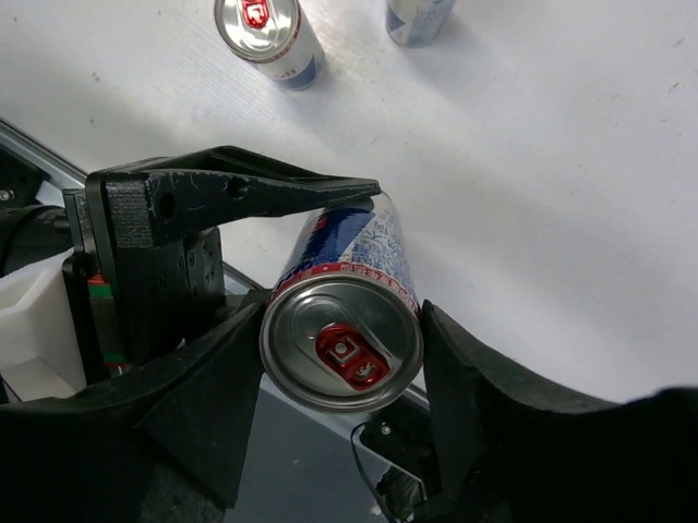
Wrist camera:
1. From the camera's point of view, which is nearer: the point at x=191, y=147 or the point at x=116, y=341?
the point at x=116, y=341
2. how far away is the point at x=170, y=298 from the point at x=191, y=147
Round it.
11 inches
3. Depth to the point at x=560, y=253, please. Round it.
16 inches
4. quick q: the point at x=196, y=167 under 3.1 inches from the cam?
no
